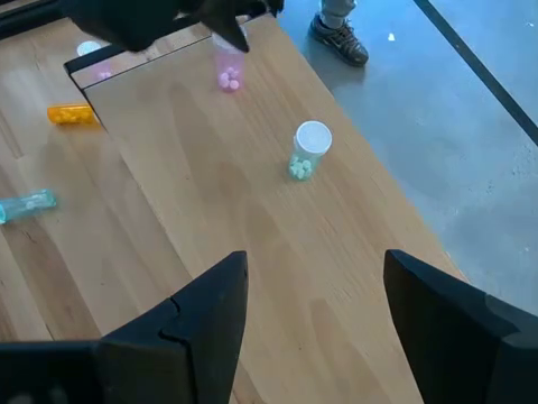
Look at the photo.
[request] For this frame, decide whether the end effector is aligned with the pink bottle at pixel (229, 56) to within 40 mm. (Y/N)
[reply] N
[request] How far forward must the end effector still travel before its fingertips draw level with the pink bottle at pixel (229, 56) in millimetres? Digits only.
[reply] 272
